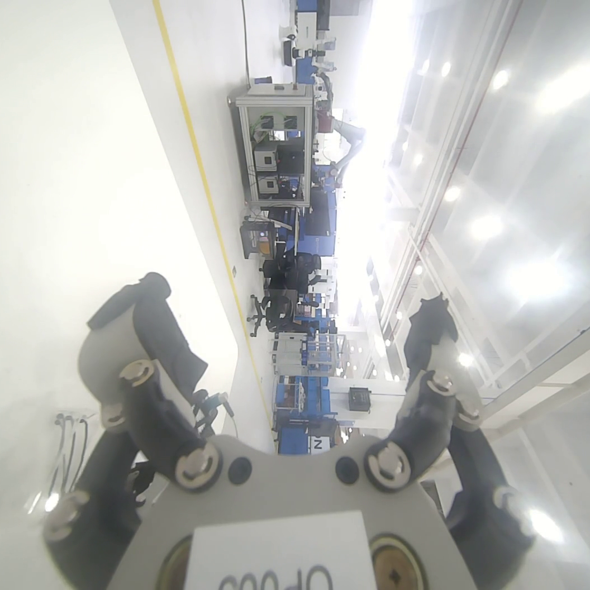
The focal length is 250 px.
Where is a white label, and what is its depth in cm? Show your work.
Location: (299, 552)
Edges: (191, 550), (369, 550)
Size in the image = 369 - 191 = 178 px
Physical size: about 3.9 cm
Distance = focal length * physical size / size in the image = 250 * 3.9 / 178 = 5.5 cm
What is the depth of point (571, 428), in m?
3.701
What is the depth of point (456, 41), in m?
4.804
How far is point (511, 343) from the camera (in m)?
3.953
